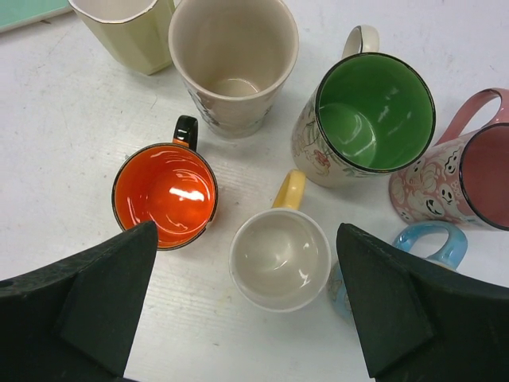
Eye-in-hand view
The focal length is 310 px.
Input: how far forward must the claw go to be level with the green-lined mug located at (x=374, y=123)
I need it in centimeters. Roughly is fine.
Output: That'd be 20 cm.
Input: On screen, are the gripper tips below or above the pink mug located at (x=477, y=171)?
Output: The gripper tips appear below the pink mug located at (x=477, y=171) in the 2D image.
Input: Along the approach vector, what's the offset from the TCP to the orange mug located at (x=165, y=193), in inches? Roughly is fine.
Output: 5 in from the fingertips.
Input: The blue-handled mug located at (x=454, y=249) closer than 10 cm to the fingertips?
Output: no
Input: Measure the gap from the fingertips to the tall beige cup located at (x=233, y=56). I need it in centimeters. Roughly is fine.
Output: That's about 22 cm.
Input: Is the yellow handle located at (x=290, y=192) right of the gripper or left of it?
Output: Should be right.
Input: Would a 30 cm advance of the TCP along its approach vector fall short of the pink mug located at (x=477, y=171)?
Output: no
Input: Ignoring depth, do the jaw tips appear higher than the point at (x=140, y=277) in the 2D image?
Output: Yes.
